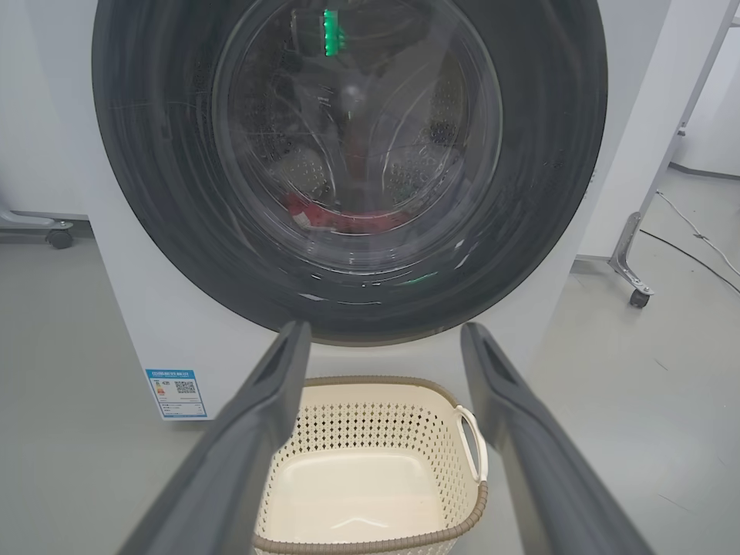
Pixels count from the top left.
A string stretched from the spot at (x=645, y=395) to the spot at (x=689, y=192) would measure 215.5 centimeters.
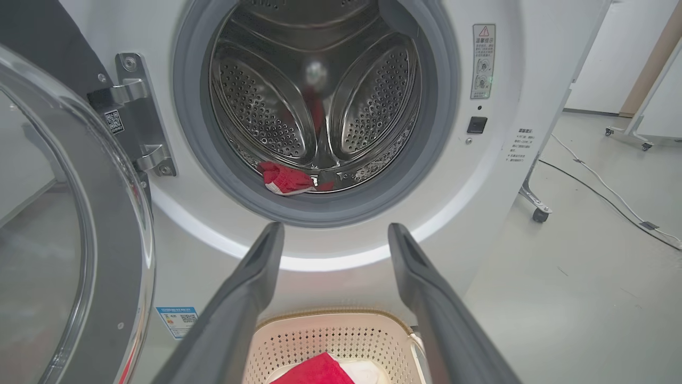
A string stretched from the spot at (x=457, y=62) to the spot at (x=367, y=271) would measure 31.5 centimeters.
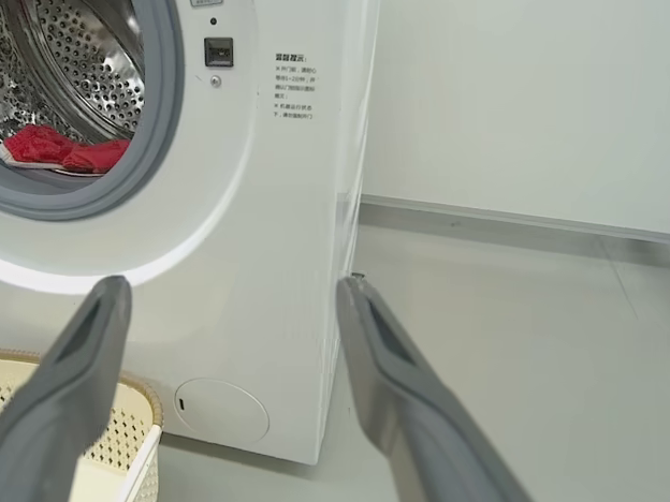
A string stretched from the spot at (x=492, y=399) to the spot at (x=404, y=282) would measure 27.4 centimeters.
